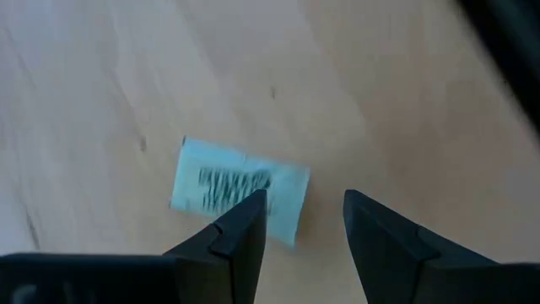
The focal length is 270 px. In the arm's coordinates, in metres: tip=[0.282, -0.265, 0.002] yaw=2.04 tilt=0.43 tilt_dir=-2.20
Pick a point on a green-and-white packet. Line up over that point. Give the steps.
Green-and-white packet: pixel (239, 186)
Spot straight below the gripper: (300, 198)
Error right in the picture ≈ -0.028 m
Error up in the picture ≈ 0.005 m
Picture right, in the arm's axes = (cos(yaw), sin(yaw)) = (cos(2.04), sin(2.04)) = (-0.452, 0.892)
Picture up, in the arm's axes = (-sin(yaw), cos(yaw)) = (-0.892, -0.452)
Move = error right × picture right + error up × picture up = -0.028 × (-0.452, 0.892) + 0.005 × (-0.892, -0.452) = (0.008, -0.027) m
New position = tip + move = (0.282, -0.265) + (0.008, -0.027) = (0.290, -0.292) m
Distance to move = √(0.008² + (-0.027)²) = 0.028 m
Lined up before the move (within 0.02 m)? 0.028 ≥ 0.02, so no
